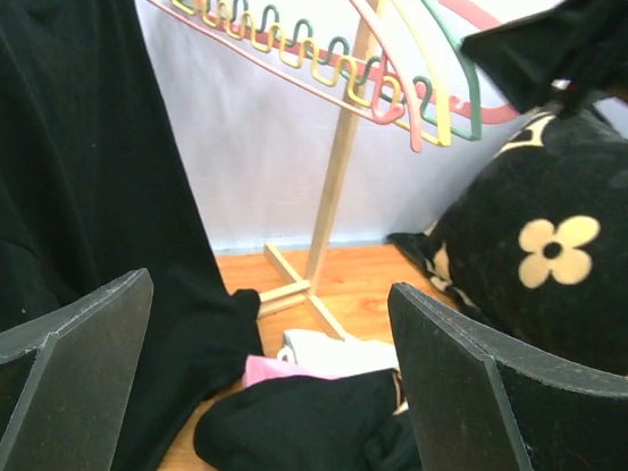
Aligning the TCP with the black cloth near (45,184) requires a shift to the left.
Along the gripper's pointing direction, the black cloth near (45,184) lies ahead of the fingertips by 11.4 cm.
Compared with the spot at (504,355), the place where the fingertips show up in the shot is higher.
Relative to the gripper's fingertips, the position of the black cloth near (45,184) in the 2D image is higher.
